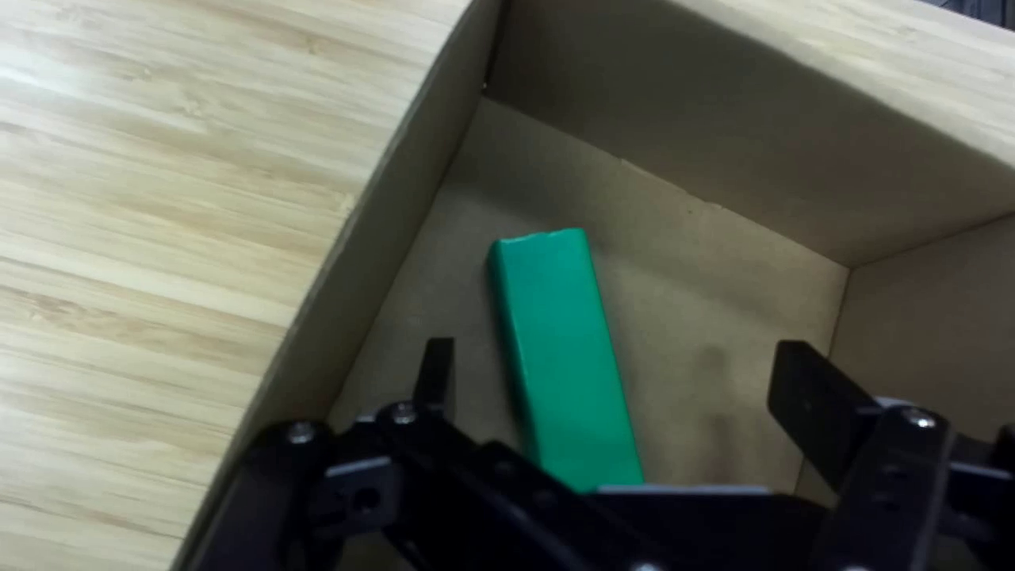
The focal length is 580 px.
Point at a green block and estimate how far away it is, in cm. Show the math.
Pixel: (568, 391)
Edges: (513, 374), (613, 351)
Apparent span = √((613 − 513)² + (374 − 351)²) = 103 px
Physical span ≈ 2.9 cm
Depth = focal length × physical span ÷ apparent span = 580 × 2.9 ÷ 103 = 16.3 cm
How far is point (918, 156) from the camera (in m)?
0.14
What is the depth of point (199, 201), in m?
0.17
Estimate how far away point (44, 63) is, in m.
0.17
